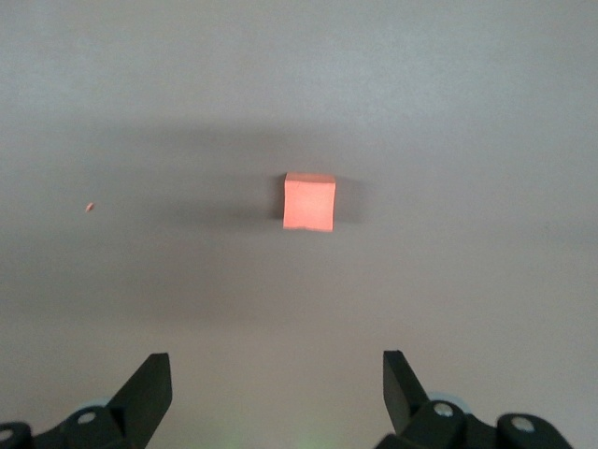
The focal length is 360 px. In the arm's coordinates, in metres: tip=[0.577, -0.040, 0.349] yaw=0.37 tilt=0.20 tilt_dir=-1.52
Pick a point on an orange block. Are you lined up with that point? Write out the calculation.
Orange block: pixel (308, 201)
Going straight down, the gripper lands at: (304, 202)
Gap right in the picture ≈ 0.005 m
Gap up in the picture ≈ 0.001 m
Picture right, in the arm's axes = (cos(yaw), sin(yaw)) = (cos(0.37), sin(0.37)) = (0.932, 0.362)
Picture up, in the arm's axes = (-sin(yaw), cos(yaw)) = (-0.362, 0.932)
Move = gap right * picture right + gap up * picture up = 0.005 * (0.932, 0.362) + 0.001 * (-0.362, 0.932) = (0.004, 0.003) m
Target = tip + move = (0.577, -0.040) + (0.004, 0.003) = (0.581, -0.037) m
Length of the move = sqrt(0.004^2 + 0.003^2) = 0.005 m
Lined up (within 0.02 m)? 0.005 < 0.02, so yes
